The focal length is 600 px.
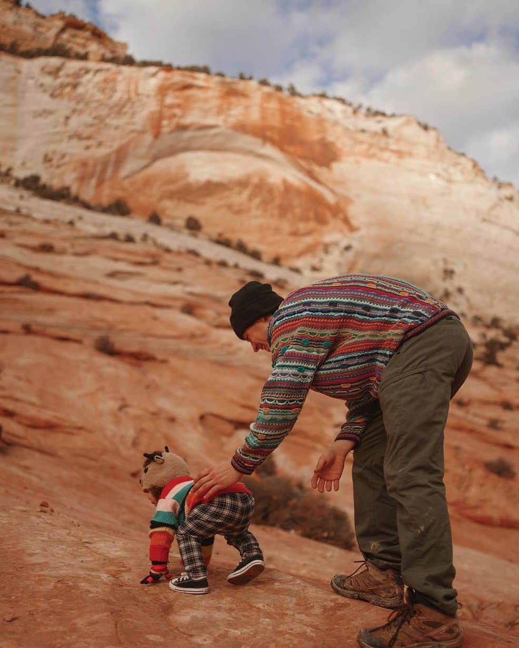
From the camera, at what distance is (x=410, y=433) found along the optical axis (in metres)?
2.10

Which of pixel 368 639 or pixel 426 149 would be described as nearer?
pixel 368 639

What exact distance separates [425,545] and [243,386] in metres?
8.68

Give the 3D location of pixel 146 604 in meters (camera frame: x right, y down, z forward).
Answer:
(-0.42, 1.05, 2.24)

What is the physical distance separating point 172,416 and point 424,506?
23.8ft

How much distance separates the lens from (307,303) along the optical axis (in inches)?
91.3

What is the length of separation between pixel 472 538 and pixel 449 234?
24810mm

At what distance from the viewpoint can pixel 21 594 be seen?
2.12 metres

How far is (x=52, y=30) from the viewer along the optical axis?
4036 centimetres

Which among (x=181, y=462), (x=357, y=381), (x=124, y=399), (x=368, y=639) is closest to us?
(x=368, y=639)

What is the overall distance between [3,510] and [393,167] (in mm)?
33345

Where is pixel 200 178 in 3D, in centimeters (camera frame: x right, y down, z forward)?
(-275, -680, 2811)

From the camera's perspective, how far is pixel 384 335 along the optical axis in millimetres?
2285

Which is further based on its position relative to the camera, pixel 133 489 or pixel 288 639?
pixel 133 489

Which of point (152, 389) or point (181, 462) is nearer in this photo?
point (181, 462)

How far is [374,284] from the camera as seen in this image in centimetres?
238

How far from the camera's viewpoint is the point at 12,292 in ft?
38.9

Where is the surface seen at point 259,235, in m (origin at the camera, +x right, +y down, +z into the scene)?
(0.00, -4.15, 28.13)

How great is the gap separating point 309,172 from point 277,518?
89.4ft

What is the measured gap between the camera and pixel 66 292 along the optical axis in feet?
41.6

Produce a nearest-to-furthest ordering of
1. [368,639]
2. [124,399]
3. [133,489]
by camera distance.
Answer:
[368,639]
[133,489]
[124,399]

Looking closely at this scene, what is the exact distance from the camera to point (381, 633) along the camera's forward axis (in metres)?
2.03

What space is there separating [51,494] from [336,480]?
2927mm
